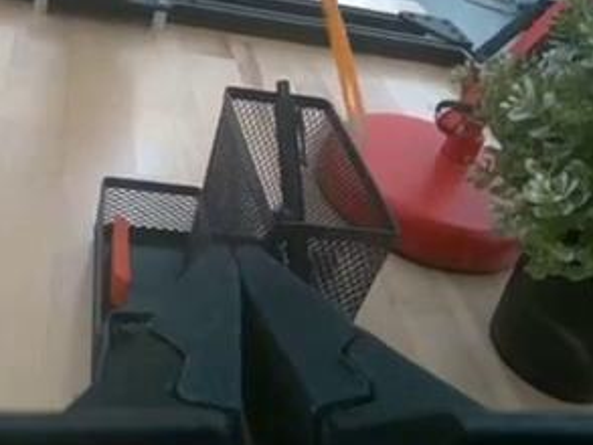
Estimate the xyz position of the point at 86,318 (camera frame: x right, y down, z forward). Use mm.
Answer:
(-100, 46, 302)

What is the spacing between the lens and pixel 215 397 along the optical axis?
2.41 inches

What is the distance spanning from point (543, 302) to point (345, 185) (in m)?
0.125

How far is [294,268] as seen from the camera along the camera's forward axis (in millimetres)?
260

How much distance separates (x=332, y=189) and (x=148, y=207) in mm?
101

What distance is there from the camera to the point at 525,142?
0.300 meters

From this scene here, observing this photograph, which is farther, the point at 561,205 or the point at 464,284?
the point at 464,284

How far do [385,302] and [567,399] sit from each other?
0.099m

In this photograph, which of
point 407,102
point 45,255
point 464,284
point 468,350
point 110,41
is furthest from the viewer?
point 407,102

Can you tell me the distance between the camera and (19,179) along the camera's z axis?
0.361m

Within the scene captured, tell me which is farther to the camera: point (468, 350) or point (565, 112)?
point (468, 350)

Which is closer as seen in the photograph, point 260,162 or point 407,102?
point 260,162

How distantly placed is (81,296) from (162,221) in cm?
6.2

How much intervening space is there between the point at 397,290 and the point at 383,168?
0.087 metres

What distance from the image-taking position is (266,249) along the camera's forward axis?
253 millimetres

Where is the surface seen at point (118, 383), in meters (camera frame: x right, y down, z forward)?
(-0.017, 0.016, 0.062)

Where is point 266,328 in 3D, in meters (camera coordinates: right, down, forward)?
(-0.004, 0.013, 0.081)

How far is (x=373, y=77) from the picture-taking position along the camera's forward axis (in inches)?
24.66

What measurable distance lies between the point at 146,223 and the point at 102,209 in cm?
2.8

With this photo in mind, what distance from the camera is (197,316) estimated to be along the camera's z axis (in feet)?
0.258

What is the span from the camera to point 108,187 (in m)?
0.327

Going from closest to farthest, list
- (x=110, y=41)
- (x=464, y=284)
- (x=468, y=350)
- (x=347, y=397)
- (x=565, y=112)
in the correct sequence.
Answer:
(x=347, y=397)
(x=565, y=112)
(x=468, y=350)
(x=464, y=284)
(x=110, y=41)

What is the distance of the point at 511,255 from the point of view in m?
0.433
